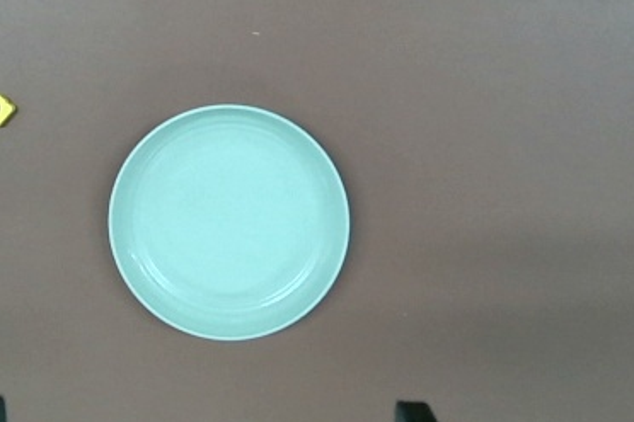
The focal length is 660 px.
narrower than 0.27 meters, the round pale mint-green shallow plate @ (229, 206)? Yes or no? Yes
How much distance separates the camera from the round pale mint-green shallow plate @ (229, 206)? The depth is 56.2 centimeters.
